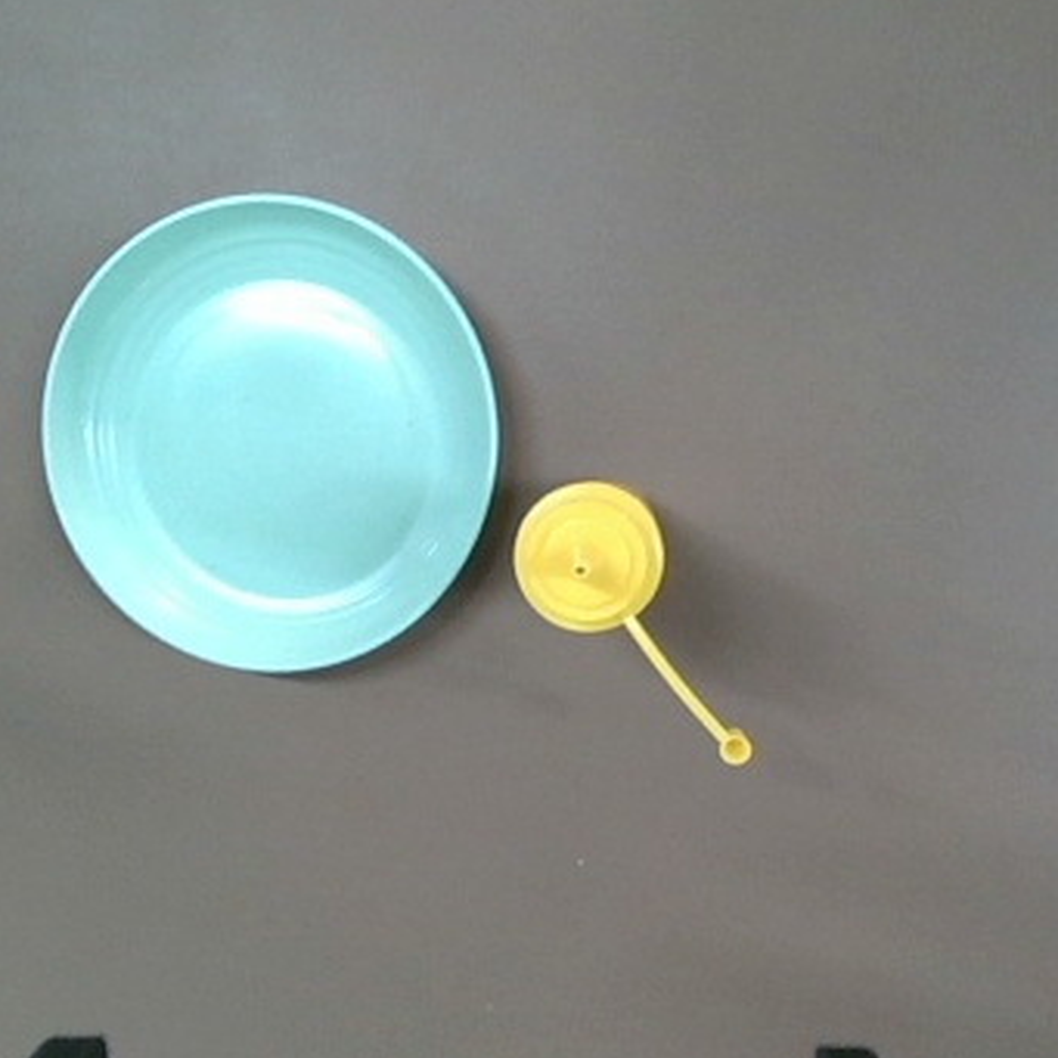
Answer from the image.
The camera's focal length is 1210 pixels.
camera to the mint-green plate at (271, 395) distance pls
Use centimetres. Answer in a sentence. Answer: The camera is 52.6 cm from the mint-green plate at (271, 395).
Can you estimate how wide the mint-green plate at (271, 395) actually is? Use centimetres. Tell me briefly. Answer: 19.7 cm or so.
